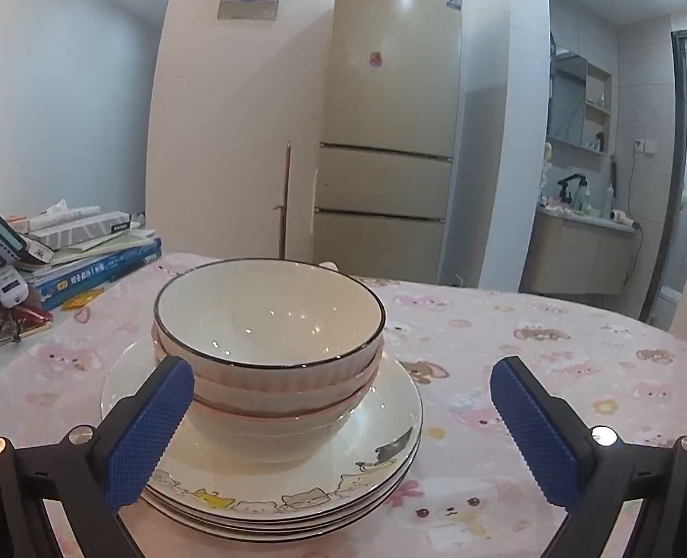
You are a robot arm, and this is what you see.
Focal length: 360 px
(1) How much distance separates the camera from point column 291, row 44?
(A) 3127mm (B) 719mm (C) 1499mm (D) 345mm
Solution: C
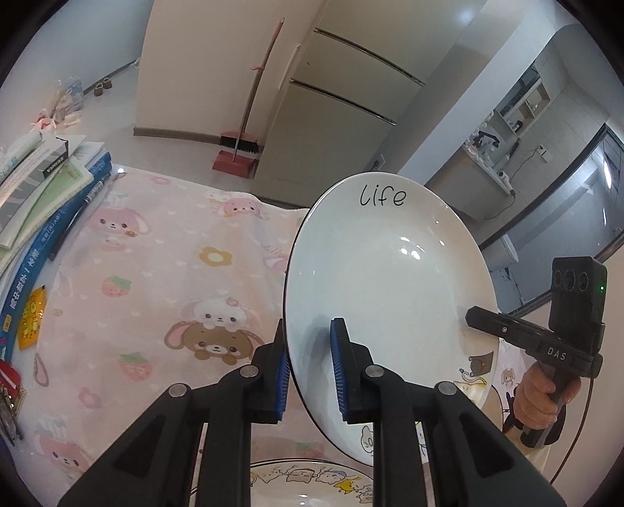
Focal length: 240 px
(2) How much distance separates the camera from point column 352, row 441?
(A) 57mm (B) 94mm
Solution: B
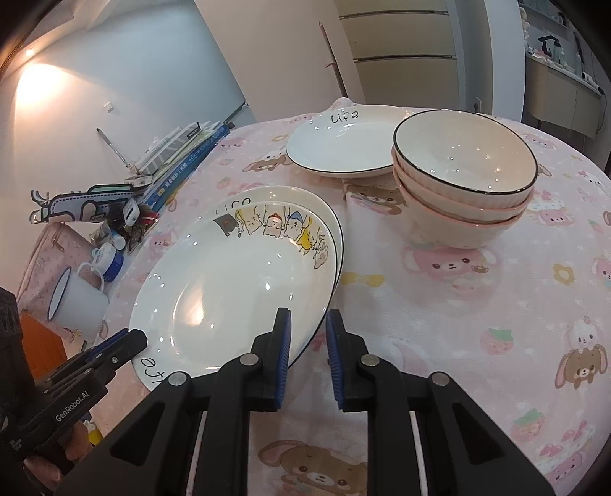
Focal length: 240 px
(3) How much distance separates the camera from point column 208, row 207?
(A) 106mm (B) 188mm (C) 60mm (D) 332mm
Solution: D
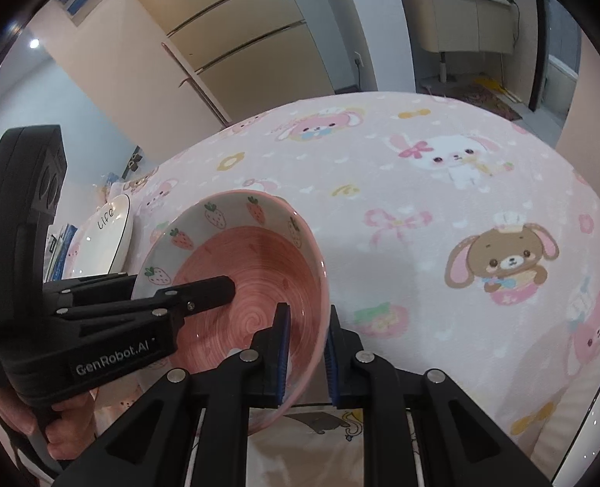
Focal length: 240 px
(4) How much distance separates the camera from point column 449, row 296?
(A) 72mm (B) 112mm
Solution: B
